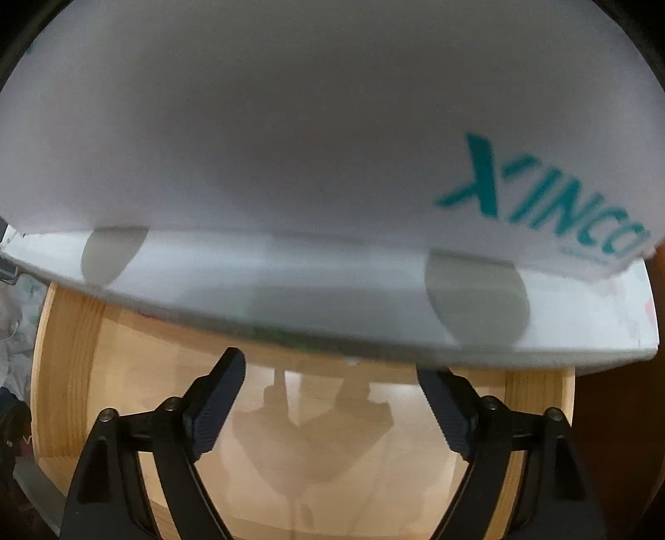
Prompt: The spot at (325, 423): less than 0.3m from camera?
Response: yes

Prompt: Tell me: the bare drawer floor at (316, 435) or the spot at (467, 448), which is nearer the camera? Answer in a sentence.
Response: For the bare drawer floor at (316, 435) versus the spot at (467, 448), closer to the camera is the spot at (467, 448).

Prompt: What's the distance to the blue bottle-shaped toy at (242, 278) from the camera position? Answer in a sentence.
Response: There isn't a blue bottle-shaped toy in this view.

Prompt: is the camera less than 0.3m away from the spot at (332, 412)
Response: yes

